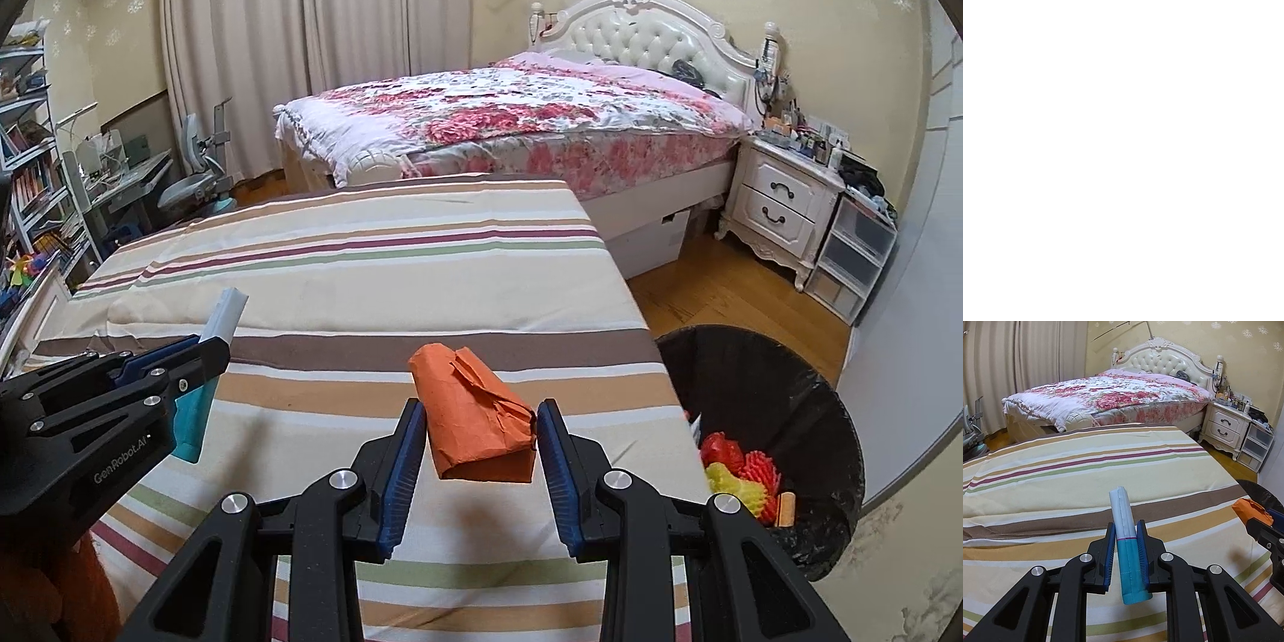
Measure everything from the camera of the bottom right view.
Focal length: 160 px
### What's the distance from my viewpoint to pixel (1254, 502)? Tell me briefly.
12.5 centimeters or so.

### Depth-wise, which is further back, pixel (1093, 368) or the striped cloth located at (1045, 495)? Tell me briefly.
Looks like pixel (1093, 368).

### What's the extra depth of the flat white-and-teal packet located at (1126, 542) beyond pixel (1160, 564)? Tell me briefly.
It's 3.6 centimeters deeper.

